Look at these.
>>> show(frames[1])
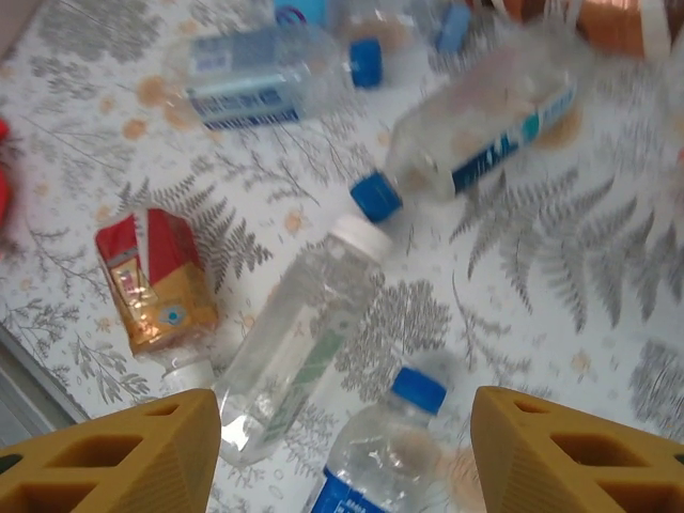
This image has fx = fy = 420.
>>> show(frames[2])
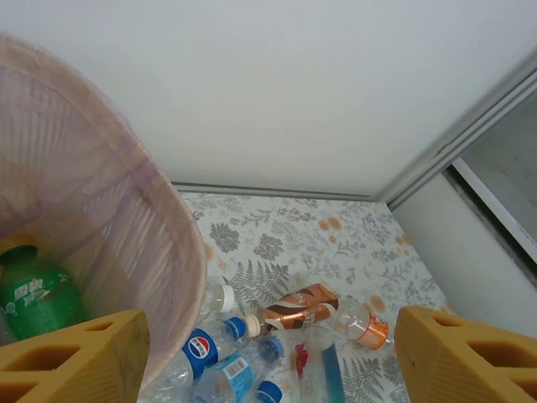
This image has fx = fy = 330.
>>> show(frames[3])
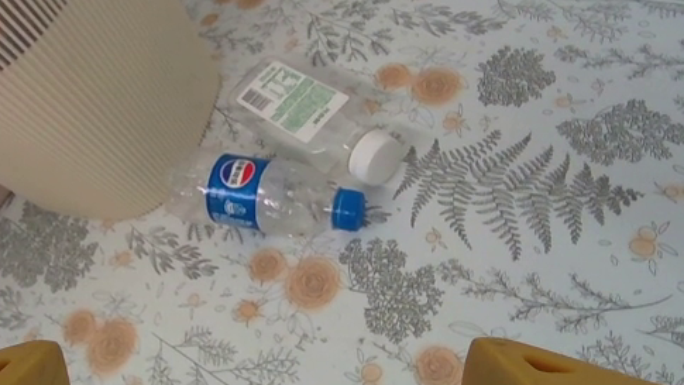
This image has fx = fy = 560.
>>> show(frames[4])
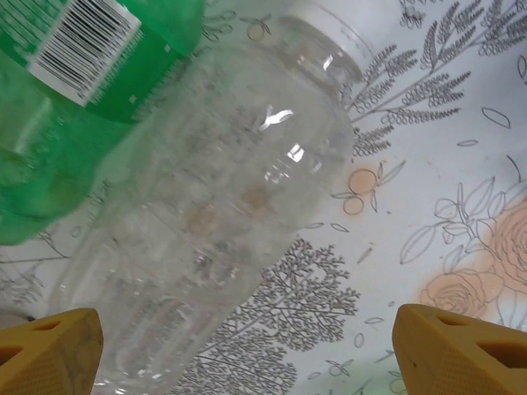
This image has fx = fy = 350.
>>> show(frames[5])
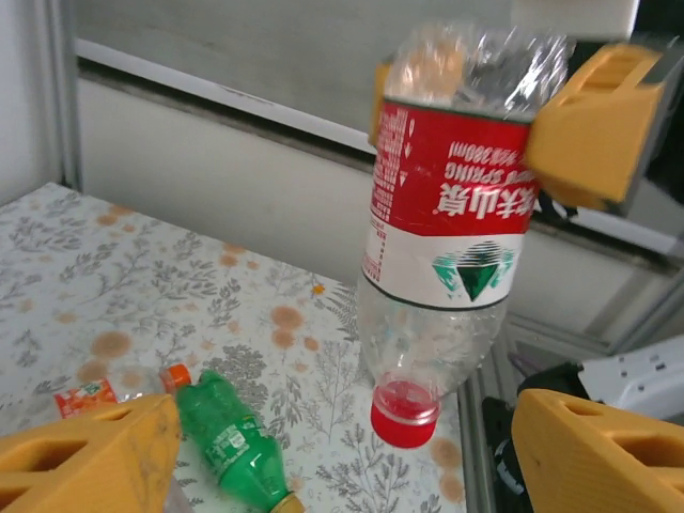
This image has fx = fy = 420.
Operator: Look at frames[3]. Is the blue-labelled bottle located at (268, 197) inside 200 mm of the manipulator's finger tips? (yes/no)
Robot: No.
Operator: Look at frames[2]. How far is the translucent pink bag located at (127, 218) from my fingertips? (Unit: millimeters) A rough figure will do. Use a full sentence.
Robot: The distance separating the translucent pink bag located at (127, 218) from the fingertips is 176 mm.
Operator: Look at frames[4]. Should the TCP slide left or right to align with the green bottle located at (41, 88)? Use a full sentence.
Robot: With the gripper as reference, the green bottle located at (41, 88) sits to the left.
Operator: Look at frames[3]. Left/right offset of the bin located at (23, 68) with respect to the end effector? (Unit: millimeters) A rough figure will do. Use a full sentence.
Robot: Laterally, the bin located at (23, 68) lies away from the gripper tips by 159 mm left.
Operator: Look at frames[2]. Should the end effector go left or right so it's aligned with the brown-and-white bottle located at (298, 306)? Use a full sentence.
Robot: In the photo, the brown-and-white bottle located at (298, 306) is found to the right of the gripper.
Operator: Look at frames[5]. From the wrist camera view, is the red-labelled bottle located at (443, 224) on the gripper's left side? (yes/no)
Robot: No.
